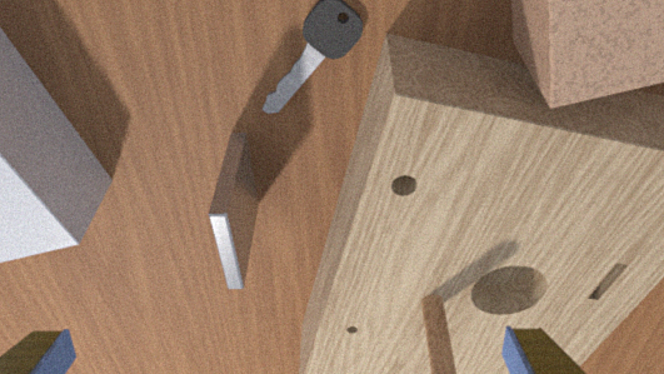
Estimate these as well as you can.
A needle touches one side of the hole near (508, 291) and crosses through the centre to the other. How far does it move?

31mm

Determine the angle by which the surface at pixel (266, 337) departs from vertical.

90 deg

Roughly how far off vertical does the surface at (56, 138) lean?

0 deg

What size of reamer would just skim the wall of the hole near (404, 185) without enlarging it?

9mm

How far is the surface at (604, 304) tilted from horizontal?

1 deg

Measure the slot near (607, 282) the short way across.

5mm

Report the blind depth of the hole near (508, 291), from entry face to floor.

17mm

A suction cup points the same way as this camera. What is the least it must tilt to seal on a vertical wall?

52 deg

